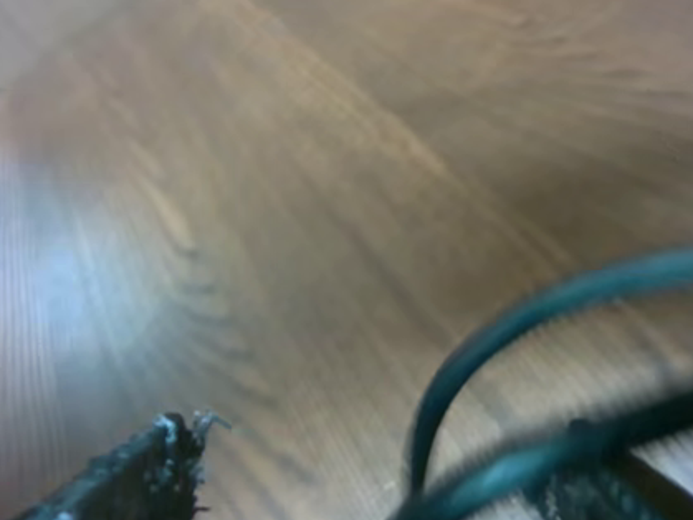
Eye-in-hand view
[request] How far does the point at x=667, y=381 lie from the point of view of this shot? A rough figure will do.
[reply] 22 cm
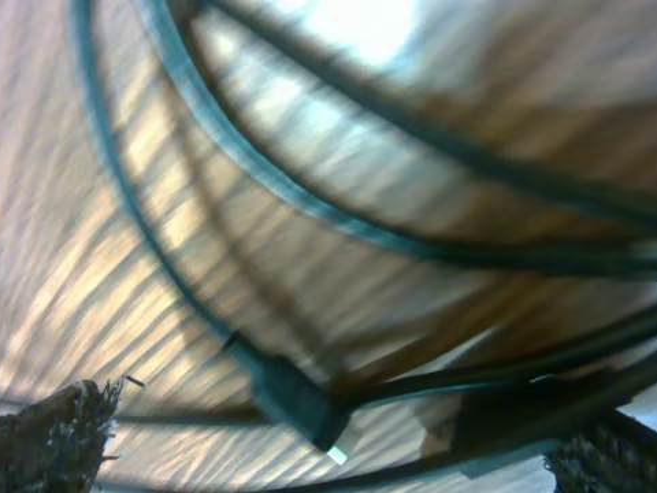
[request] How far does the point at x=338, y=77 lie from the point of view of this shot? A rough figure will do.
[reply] 8 cm
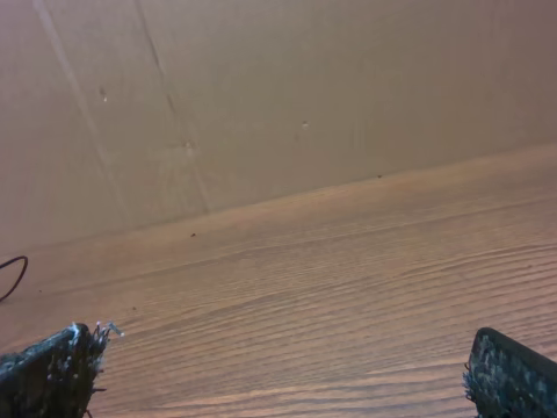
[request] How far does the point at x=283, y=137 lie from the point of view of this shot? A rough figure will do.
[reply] 60 cm
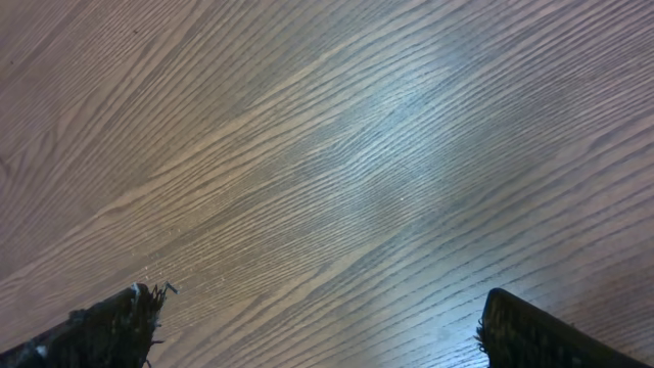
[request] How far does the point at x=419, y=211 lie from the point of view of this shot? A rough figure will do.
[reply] 27 cm
